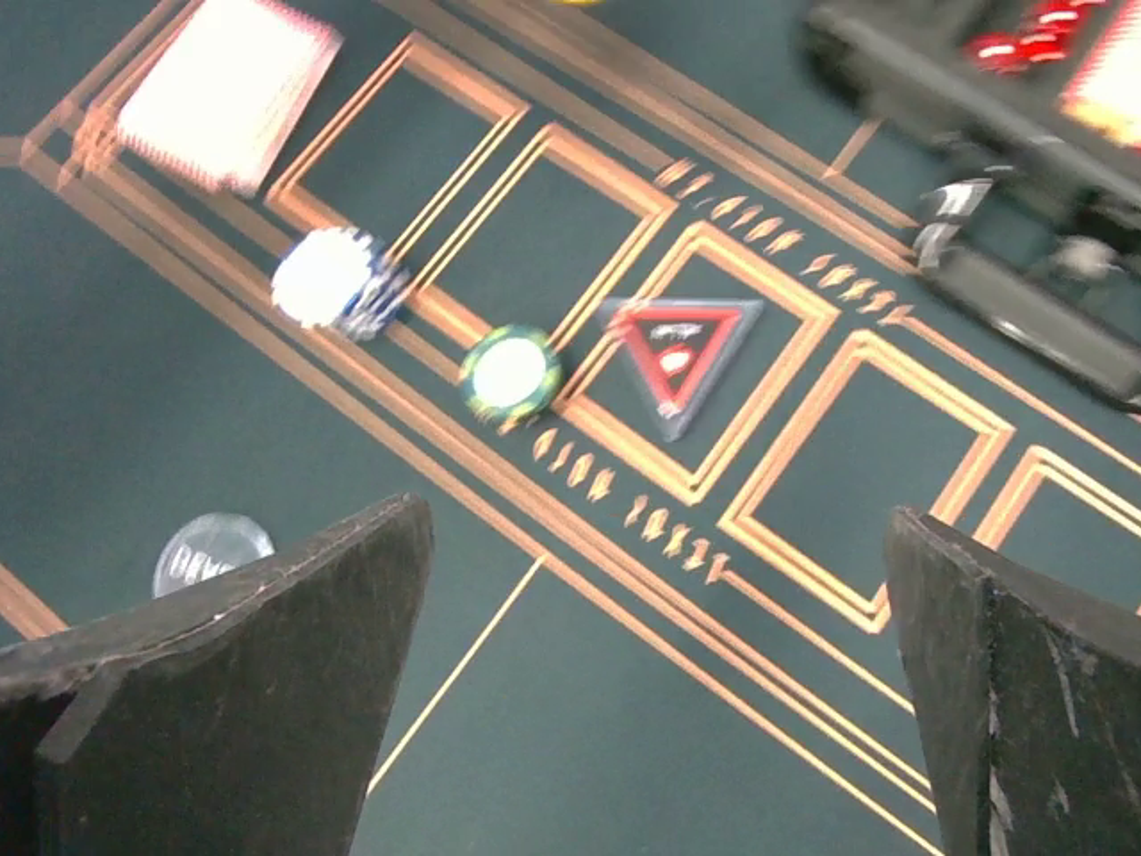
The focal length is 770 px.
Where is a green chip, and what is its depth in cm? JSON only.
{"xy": [510, 370], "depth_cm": 32.7}
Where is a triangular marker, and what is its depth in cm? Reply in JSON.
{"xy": [678, 337], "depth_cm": 33.9}
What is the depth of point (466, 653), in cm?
32.1
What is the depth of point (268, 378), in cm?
35.2
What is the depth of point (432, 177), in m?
0.372
